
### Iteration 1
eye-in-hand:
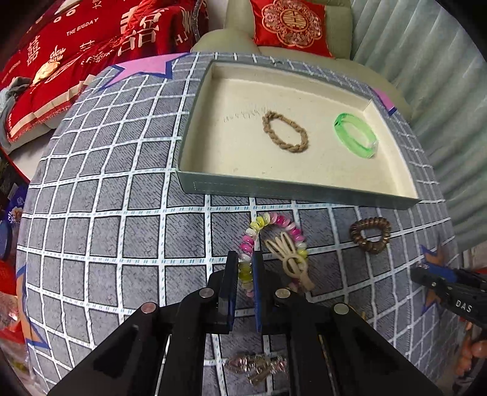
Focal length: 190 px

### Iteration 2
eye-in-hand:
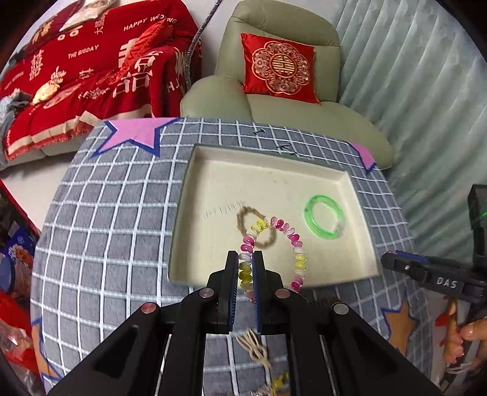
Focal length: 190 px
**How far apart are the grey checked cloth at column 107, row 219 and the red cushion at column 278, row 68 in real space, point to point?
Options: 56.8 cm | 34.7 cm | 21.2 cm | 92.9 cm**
92.9 cm

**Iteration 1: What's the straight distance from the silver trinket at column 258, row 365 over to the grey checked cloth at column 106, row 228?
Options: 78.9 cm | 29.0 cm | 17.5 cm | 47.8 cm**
17.5 cm

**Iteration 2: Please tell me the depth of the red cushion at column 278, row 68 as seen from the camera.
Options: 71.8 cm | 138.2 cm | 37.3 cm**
71.8 cm

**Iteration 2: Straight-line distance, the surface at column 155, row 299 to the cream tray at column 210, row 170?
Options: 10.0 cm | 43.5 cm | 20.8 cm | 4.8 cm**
20.8 cm

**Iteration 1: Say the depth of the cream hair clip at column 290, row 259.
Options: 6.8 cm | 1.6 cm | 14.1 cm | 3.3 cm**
14.1 cm

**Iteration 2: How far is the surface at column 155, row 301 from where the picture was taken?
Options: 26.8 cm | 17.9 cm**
17.9 cm

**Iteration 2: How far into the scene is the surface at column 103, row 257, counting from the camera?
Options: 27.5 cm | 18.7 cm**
18.7 cm

